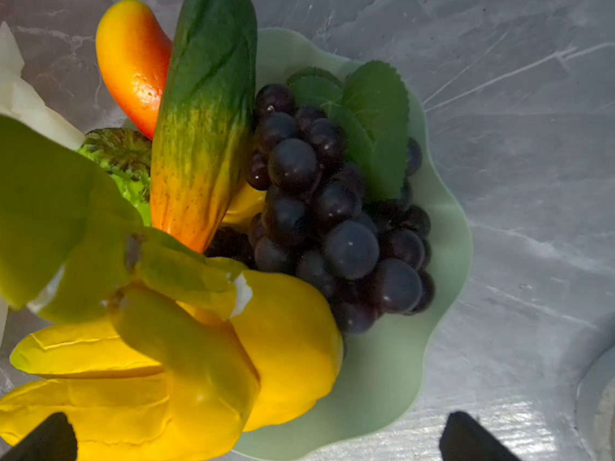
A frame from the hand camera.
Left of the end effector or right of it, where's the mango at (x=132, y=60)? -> Left!
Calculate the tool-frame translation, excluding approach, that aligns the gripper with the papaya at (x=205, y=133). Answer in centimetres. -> To line the gripper up with the papaya at (x=205, y=133) in its own frame, it should move 2.3 centimetres left and 4.8 centimetres up.
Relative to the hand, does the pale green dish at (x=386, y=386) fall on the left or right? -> It's right for the pale green dish at (x=386, y=386).
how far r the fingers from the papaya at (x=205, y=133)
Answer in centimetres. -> Around 11.4 centimetres, I'd say.
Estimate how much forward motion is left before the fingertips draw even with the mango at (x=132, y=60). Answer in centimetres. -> 14.4 centimetres from the fingertips.
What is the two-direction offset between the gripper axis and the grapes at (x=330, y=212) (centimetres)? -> The alignment correction needed for the grapes at (x=330, y=212) in the tool frame is 2.6 centimetres right and 3.1 centimetres up.
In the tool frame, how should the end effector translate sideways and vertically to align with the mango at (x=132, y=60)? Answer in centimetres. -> Aligning the claw with the mango at (x=132, y=60) in the gripper's own frame takes 6.5 centimetres left and 7.3 centimetres up.
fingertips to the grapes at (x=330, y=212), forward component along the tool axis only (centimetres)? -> 6.0 centimetres in the pointing direction.
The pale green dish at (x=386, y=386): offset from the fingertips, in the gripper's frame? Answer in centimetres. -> You'd move 6.2 centimetres right, 6.1 centimetres down and 6.5 centimetres forward.
